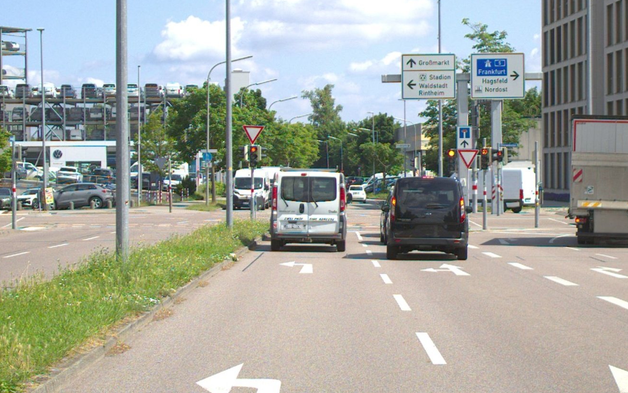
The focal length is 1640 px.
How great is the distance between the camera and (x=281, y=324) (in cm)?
1809

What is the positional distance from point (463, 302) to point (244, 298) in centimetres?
294

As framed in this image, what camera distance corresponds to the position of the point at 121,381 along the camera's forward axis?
1310 centimetres

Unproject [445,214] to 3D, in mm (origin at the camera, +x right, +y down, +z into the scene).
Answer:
(2876, 395, 35728)

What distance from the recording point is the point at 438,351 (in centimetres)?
1534

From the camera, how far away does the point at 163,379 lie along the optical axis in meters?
13.1

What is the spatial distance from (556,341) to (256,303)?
18.4 ft

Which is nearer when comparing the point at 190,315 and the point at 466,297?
the point at 190,315

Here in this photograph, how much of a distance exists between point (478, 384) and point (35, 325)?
386 cm

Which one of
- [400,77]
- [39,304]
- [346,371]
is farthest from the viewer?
[400,77]

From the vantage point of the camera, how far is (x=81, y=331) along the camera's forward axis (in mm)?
14062

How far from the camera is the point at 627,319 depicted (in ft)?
62.6

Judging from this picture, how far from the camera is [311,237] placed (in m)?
40.4

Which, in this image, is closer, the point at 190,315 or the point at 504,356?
the point at 504,356

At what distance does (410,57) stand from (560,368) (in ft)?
163

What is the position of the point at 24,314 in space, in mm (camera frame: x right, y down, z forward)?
(-2802, 1138, 15841)

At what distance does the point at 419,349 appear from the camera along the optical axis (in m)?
15.5

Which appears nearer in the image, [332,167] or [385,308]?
[385,308]

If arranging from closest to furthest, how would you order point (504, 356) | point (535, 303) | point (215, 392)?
point (215, 392), point (504, 356), point (535, 303)

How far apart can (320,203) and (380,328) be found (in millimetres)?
21959

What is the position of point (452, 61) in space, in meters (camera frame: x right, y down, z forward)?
(5.36, -5.14, 63.20)

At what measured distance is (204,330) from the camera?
685 inches

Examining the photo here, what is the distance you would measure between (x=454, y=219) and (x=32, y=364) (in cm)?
2435
